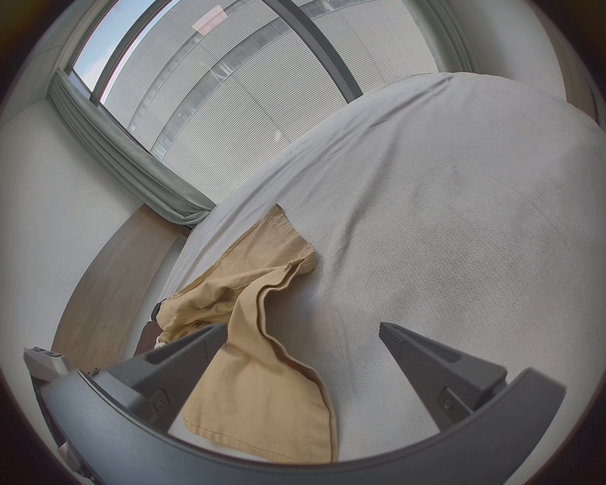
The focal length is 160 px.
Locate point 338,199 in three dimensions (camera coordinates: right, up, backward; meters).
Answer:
(0.058, 0.070, -0.257)

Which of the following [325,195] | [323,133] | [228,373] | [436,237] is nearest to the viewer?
[436,237]

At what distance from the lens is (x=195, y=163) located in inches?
40.06

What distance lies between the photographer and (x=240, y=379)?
15.9 cm

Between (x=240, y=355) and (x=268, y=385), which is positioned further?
(x=240, y=355)

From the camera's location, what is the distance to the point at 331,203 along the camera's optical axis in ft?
0.857

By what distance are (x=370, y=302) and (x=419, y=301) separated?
0.043 meters

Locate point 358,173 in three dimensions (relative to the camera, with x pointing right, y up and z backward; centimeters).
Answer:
(9.8, 12.1, -26.6)

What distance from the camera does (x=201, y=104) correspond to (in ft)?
2.560

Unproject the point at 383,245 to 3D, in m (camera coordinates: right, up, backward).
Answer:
(0.083, -0.003, -0.159)

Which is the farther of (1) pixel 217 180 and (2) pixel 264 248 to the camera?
(1) pixel 217 180

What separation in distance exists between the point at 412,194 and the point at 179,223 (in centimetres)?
145.3

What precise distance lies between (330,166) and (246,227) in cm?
27.1

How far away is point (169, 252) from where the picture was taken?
1036 mm

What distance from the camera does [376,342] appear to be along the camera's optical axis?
4.39 inches

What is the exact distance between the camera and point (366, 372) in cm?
10.2

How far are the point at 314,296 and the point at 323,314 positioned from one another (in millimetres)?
24

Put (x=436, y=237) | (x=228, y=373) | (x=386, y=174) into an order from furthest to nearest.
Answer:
(x=386, y=174), (x=228, y=373), (x=436, y=237)

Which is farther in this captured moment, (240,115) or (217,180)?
(217,180)

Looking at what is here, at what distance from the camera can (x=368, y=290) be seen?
14.2 centimetres

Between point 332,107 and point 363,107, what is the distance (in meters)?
0.508

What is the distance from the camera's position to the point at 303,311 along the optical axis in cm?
17.3

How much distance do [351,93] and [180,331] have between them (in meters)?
1.335
